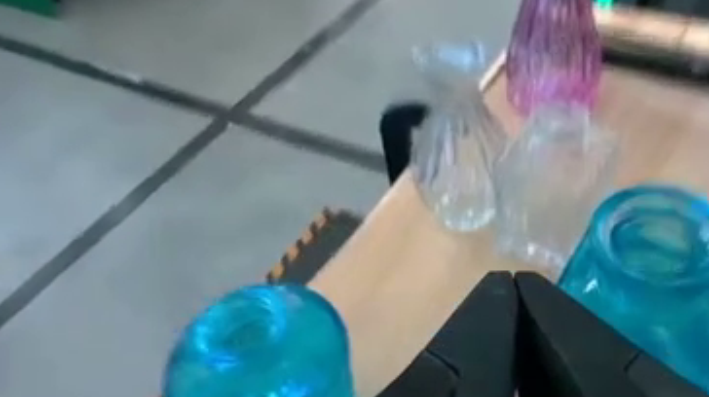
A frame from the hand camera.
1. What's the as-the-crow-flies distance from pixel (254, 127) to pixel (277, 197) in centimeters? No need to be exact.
37
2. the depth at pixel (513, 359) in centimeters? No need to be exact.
7
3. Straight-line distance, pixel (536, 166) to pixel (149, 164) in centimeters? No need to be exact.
198
